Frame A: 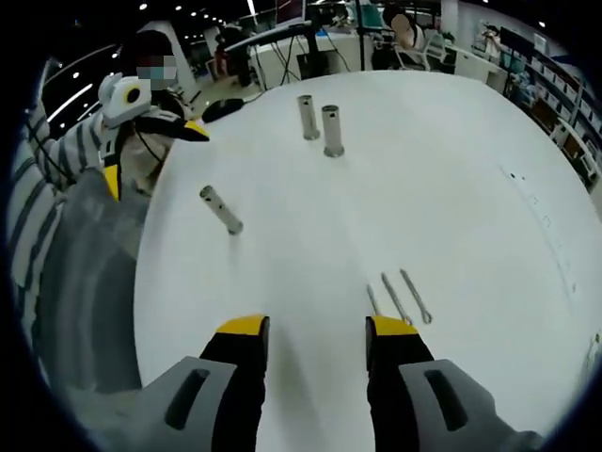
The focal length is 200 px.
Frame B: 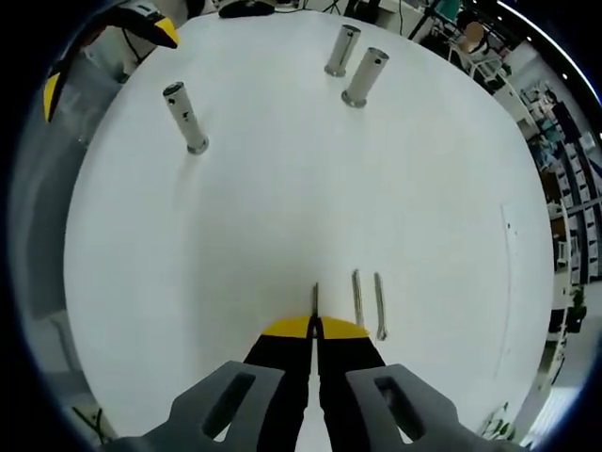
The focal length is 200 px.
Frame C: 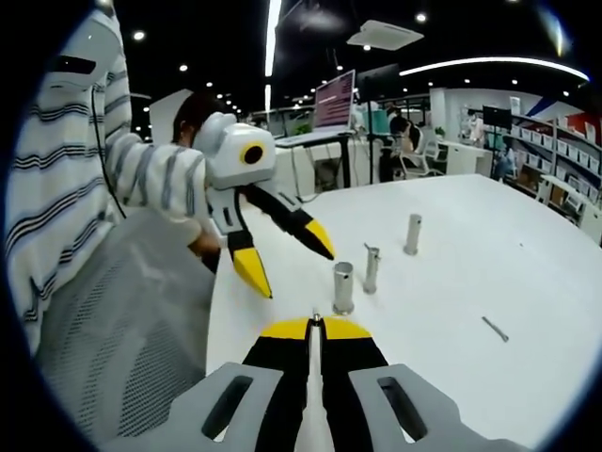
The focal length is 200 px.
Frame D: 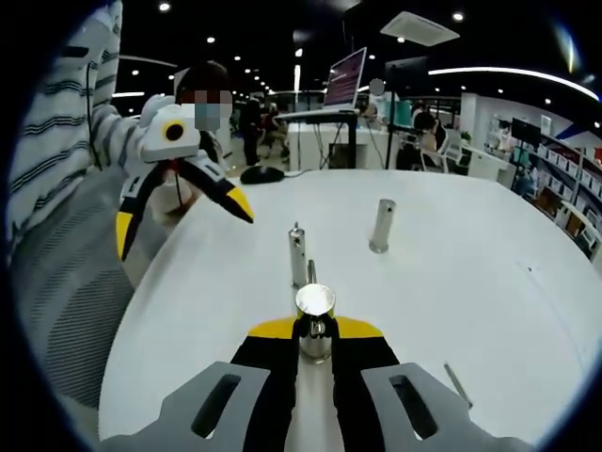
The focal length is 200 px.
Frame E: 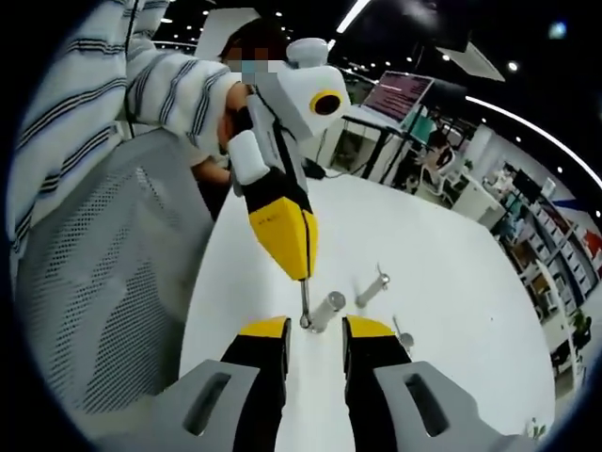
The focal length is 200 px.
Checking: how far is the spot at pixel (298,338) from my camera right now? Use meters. The z-distance from the camera to the spot at pixel (298,338) is 0.197 m.
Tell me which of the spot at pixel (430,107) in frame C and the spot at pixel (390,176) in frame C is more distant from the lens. Between the spot at pixel (390,176) in frame C and the spot at pixel (430,107) in frame C, the one that lies farther from the camera is the spot at pixel (430,107) in frame C.
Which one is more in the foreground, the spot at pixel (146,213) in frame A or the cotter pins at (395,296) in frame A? Of the spot at pixel (146,213) in frame A and the cotter pins at (395,296) in frame A, the lower depth value goes to the cotter pins at (395,296) in frame A.
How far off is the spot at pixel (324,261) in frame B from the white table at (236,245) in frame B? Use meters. The distance from the white table at (236,245) in frame B to the spot at pixel (324,261) in frame B is 0.060 m.
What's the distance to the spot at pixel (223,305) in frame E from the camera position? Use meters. From where the picture was taken, the spot at pixel (223,305) in frame E is about 0.198 m away.
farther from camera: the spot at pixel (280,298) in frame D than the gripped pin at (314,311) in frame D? Yes
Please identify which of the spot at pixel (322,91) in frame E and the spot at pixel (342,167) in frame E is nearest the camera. Checking the spot at pixel (322,91) in frame E against the spot at pixel (342,167) in frame E, the one with less depth is the spot at pixel (322,91) in frame E.
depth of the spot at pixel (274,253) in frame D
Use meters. The spot at pixel (274,253) in frame D is at a depth of 0.241 m.
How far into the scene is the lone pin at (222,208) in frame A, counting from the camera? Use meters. The lone pin at (222,208) in frame A is at a depth of 0.169 m.
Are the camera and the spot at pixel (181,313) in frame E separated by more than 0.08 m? Yes
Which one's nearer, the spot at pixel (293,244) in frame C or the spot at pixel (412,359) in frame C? Looking at the spot at pixel (293,244) in frame C and the spot at pixel (412,359) in frame C, what sits nearer the lens is the spot at pixel (412,359) in frame C.
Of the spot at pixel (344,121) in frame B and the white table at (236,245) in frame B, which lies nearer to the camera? Depth-wise, of the spot at pixel (344,121) in frame B and the white table at (236,245) in frame B, the nearer is the white table at (236,245) in frame B.
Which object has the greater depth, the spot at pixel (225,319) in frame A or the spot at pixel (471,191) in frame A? Between the spot at pixel (225,319) in frame A and the spot at pixel (471,191) in frame A, the one lying at greater depth is the spot at pixel (471,191) in frame A.
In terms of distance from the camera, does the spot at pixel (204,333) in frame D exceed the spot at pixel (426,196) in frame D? No
